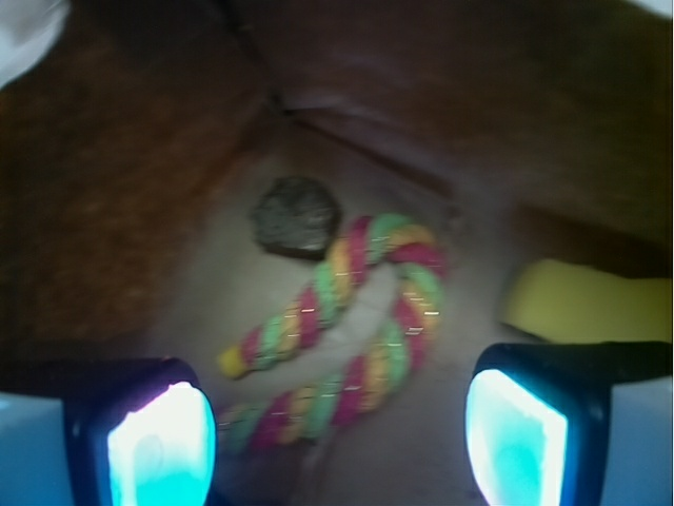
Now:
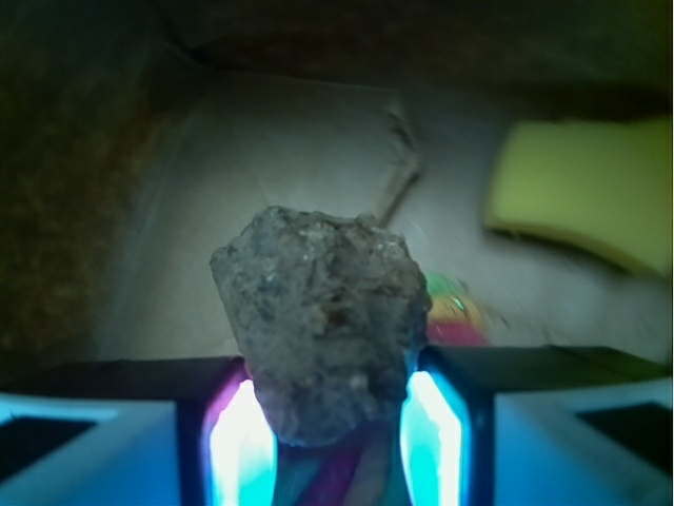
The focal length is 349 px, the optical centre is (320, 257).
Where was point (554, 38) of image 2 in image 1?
[590, 191]
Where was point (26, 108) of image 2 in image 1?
[144, 142]
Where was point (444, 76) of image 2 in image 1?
[494, 188]
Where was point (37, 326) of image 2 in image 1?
[106, 320]
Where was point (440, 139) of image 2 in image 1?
[478, 237]
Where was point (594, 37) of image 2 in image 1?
[621, 200]
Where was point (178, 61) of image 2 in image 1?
[270, 112]
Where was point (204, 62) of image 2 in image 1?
[291, 116]
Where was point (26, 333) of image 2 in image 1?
[96, 325]
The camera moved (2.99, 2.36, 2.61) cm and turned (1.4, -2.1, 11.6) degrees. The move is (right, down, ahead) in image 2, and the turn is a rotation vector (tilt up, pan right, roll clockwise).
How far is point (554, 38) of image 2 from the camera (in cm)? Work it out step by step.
In image 1: (590, 191)
Lens distortion: too large to triangulate
Depth by eye: about 9.7 cm
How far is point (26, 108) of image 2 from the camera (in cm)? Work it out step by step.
In image 1: (144, 142)
Lens distortion: too large to triangulate
Depth by eye: about 10.7 cm
